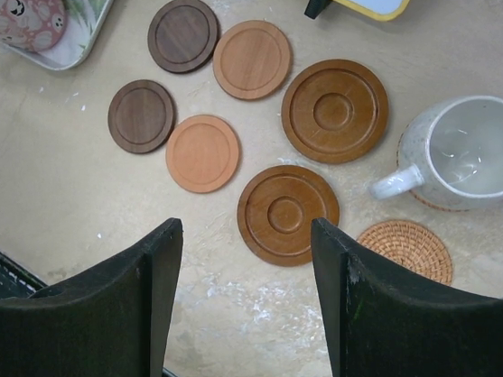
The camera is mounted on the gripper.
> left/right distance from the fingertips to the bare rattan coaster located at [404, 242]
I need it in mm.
right: 159 millimeters
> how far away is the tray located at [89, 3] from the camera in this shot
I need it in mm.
approx. 446 millimeters
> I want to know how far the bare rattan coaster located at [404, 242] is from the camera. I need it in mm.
approx. 358 millimeters
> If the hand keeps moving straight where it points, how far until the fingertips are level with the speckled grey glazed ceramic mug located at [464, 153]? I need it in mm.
approx. 157 millimeters
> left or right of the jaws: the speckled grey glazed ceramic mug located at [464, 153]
right
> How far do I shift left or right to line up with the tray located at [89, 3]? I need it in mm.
left: 201 millimeters
